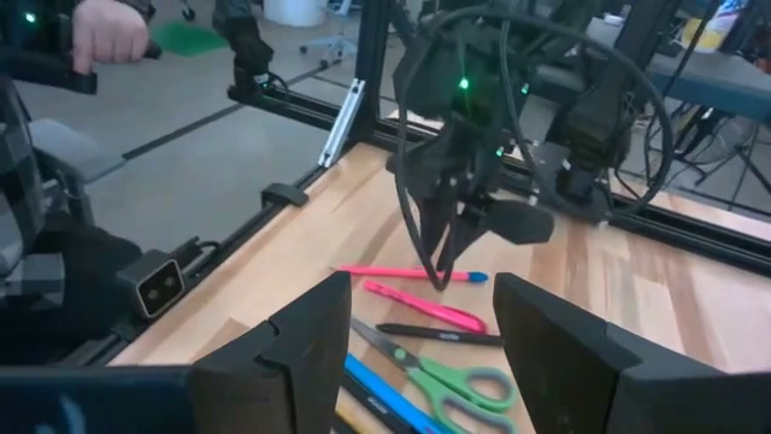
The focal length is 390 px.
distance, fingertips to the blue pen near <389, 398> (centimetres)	25
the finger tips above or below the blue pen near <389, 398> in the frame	above
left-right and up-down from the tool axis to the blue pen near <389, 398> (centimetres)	left 1, down 20
